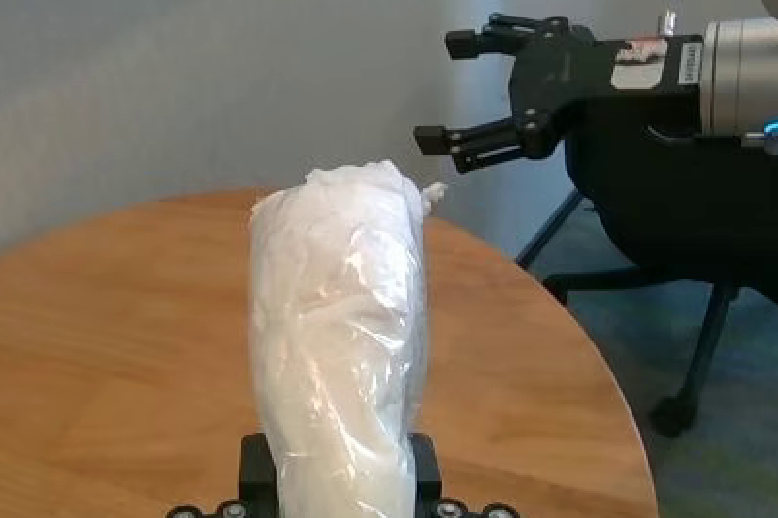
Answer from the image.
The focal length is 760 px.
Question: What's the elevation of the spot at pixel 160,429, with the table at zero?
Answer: approx. 0.000 m

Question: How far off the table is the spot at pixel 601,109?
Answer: approx. 0.139 m

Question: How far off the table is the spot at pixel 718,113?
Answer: approx. 0.140 m

